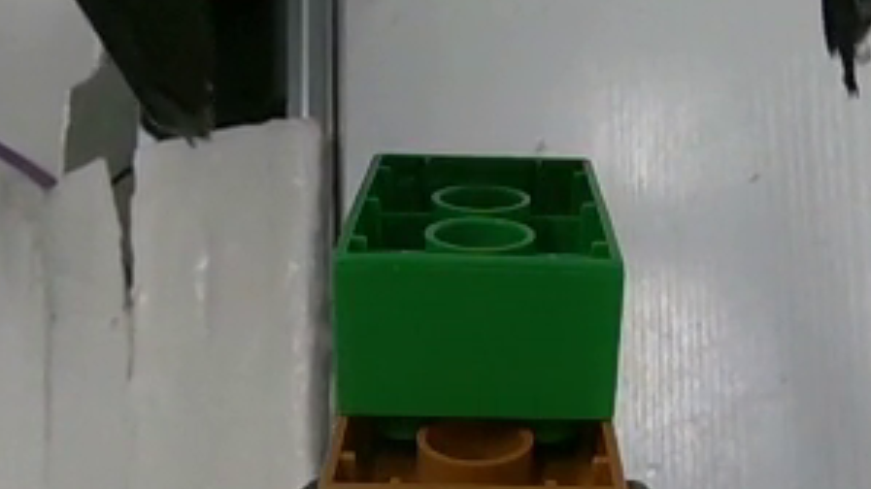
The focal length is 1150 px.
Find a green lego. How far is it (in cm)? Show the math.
Location: (479, 269)
Edges: (333, 287), (621, 292)
Span in pixels = sqrt((621 - 333)**2 + (292 - 287)**2) = 288 px
Actual span ~ 3.1 cm
Depth = focal length * actual span / span in pixels = 1150 * 3.1 / 288 = 12.4 cm
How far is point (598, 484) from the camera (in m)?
0.13
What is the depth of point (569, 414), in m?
0.13
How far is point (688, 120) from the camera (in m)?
0.41
